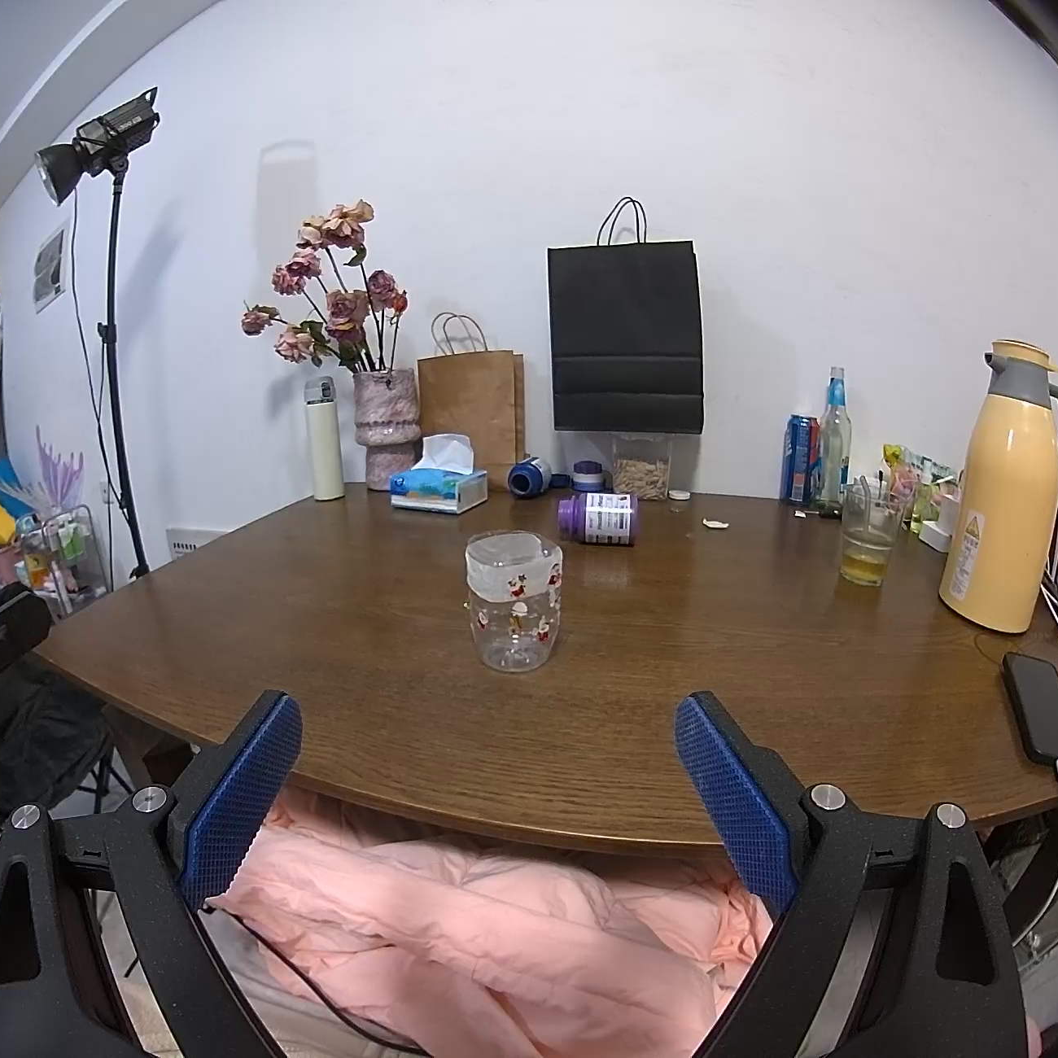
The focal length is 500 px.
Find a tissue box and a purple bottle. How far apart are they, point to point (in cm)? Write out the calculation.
Tissue box: pixel (417, 490), depth ≈ 83.4 cm
Purple bottle: pixel (588, 516), depth ≈ 63.5 cm
Gap in the image plane ≈ 25.7 cm
Depth gap = 83.4 - 63.5 = 19.9 cm
Distance = √(gap in the image plane² + depth gap²) = √(25.7² + 19.9²) = 32.5 cm
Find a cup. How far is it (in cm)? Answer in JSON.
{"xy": [512, 570], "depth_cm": 34.6}
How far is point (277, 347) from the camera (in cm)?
84.6
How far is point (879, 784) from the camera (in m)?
0.22
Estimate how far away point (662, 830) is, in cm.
22.8
